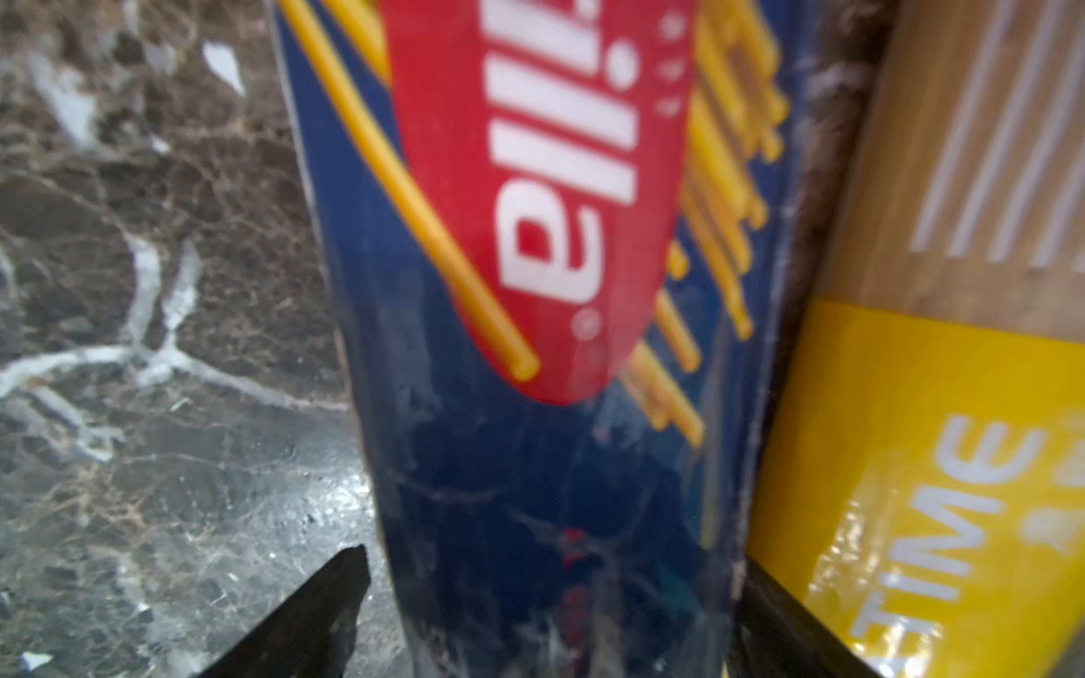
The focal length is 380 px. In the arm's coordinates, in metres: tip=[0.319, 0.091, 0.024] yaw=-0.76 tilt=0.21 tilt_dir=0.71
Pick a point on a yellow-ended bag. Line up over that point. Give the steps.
Yellow-ended bag: pixel (940, 439)
Spot straight below the gripper: (533, 534)
Error right in the picture ~ 0.077 m
Error up in the picture ~ 0.039 m
Picture right, in the arm's axes = (cos(yaw), sin(yaw)) = (cos(-0.76), sin(-0.76)) = (0.725, -0.689)
Picture up, in the arm's axes = (-sin(yaw), cos(yaw)) = (0.689, 0.725)
Move = error right * picture right + error up * picture up = 0.077 * (0.725, -0.689) + 0.039 * (0.689, 0.725) = (0.083, -0.025) m
Goal = tip + move = (0.319, 0.091) + (0.083, -0.025) = (0.402, 0.066) m
Length of the move = sqrt(0.083**2 + (-0.025)**2) = 0.087 m
Lined up before the move (within 0.02 m)? 0.087 >= 0.02, so no
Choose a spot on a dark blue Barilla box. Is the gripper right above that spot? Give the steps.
Dark blue Barilla box: pixel (529, 294)
Spot straight below the gripper: (533, 534)
Error right in the picture ~ -0.002 m
Error up in the picture ~ 0.067 m
Picture right, in the arm's axes = (cos(yaw), sin(yaw)) = (cos(-0.76), sin(-0.76)) = (0.725, -0.689)
Picture up, in the arm's axes = (-sin(yaw), cos(yaw)) = (0.689, 0.725)
Move = error right * picture right + error up * picture up = -0.002 * (0.725, -0.689) + 0.067 * (0.689, 0.725) = (0.045, 0.050) m
Goal = tip + move = (0.319, 0.091) + (0.045, 0.050) = (0.364, 0.141) m
Length of the move = sqrt(0.045**2 + 0.050**2) = 0.067 m
Lined up (within 0.02 m)? 0.067 >= 0.02, so no
